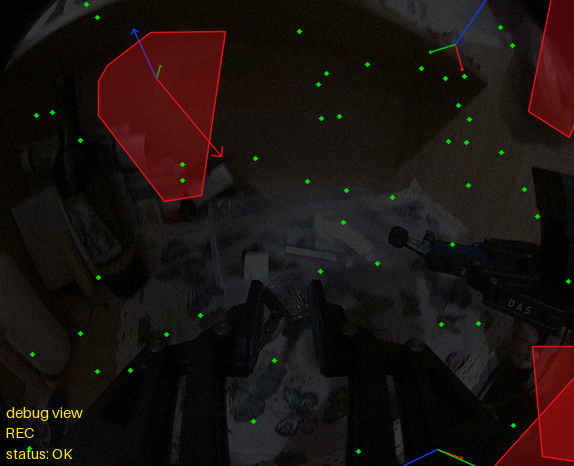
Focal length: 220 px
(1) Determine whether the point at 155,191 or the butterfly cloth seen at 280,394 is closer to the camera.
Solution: butterfly cloth seen at 280,394
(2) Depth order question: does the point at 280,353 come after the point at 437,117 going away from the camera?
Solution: no
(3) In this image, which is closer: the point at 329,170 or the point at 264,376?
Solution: point at 264,376
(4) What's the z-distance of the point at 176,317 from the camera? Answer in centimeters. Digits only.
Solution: 22.3
